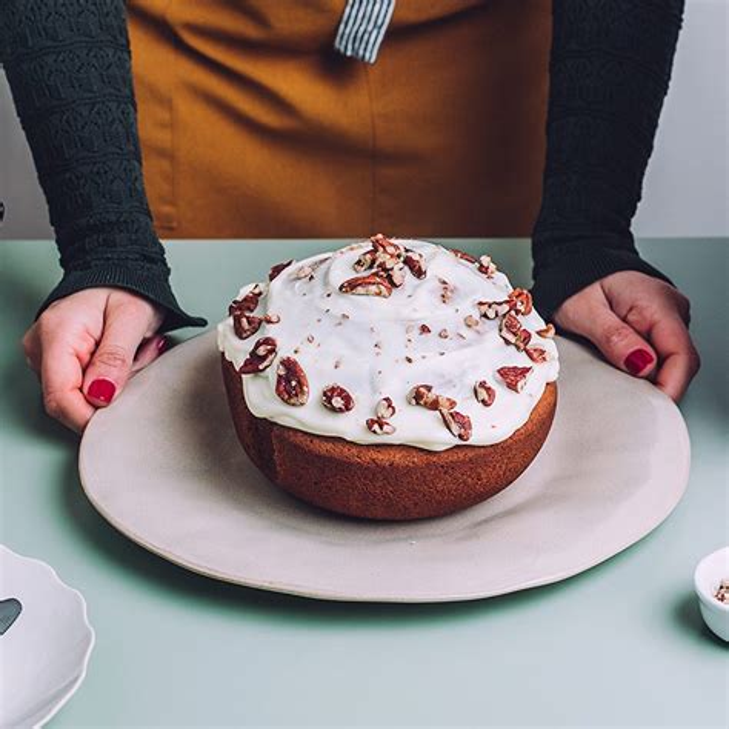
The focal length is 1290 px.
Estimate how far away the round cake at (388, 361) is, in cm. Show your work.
Edge pixels: (220, 363), (559, 363)
Real size ≈ 23.6 cm
Size in pixels = 559 - 220 = 339 px
Distance = focal length * real size / size in pixels = 1290 * 23.6 / 339 = 89.8 cm
